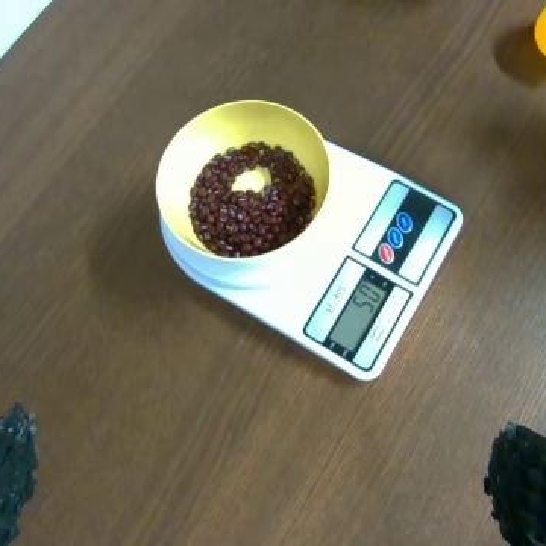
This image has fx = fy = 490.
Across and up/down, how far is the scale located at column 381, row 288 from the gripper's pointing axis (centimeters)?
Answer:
right 8.1 / down 9.7
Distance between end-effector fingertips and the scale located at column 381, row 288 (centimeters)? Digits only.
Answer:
28.0
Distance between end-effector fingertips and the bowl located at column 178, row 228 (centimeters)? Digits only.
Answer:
26.2
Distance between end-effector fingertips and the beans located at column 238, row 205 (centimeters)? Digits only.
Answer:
28.1
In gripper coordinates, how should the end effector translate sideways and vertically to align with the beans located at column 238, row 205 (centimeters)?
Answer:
left 2.4 / down 4.2
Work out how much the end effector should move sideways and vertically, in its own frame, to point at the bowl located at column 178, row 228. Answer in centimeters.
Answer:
left 6.4 / down 4.9
